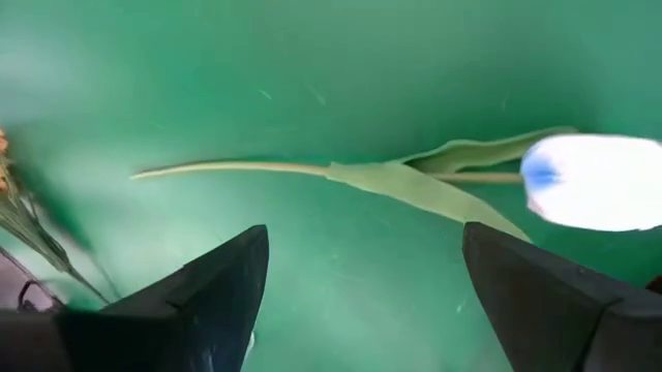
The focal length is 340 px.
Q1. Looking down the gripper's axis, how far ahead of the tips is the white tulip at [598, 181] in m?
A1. 0.013m

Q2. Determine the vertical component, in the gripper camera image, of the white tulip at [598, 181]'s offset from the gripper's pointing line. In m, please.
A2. Up by 0.016m

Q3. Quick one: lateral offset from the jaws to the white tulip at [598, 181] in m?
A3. Right by 0.084m

